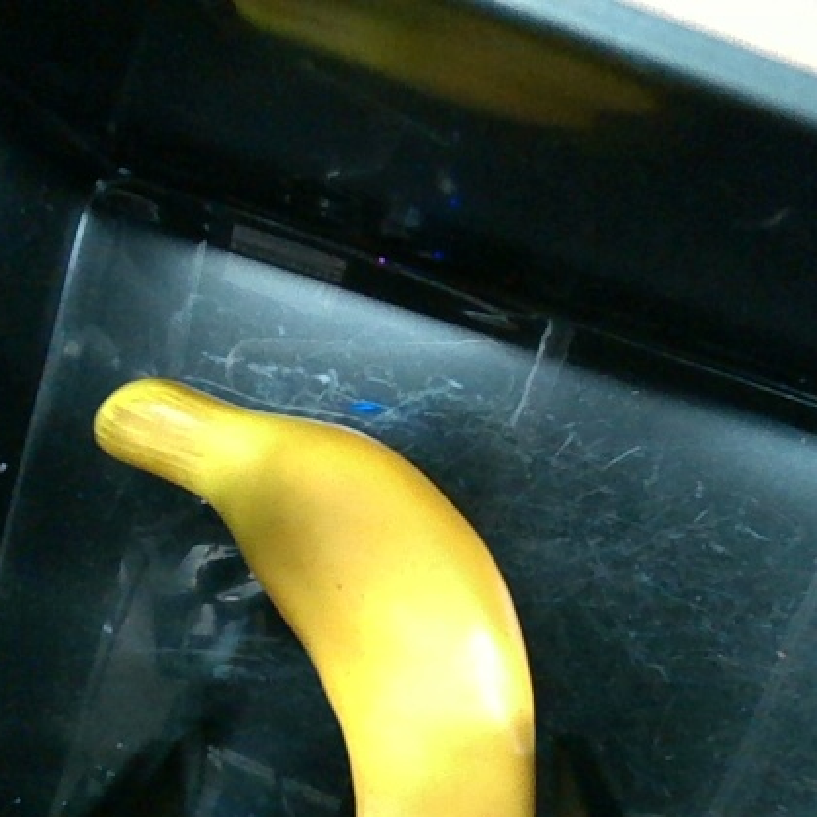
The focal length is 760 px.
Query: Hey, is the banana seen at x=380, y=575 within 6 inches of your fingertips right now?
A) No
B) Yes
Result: B
